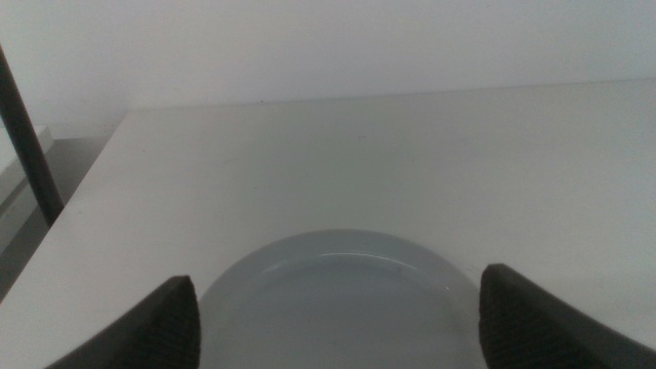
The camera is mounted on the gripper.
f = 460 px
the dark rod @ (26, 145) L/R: Left.
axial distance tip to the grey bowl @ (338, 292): 169 mm.
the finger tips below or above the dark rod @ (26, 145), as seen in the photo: Below.
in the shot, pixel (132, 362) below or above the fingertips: Below.
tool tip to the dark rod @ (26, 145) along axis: 287 mm.
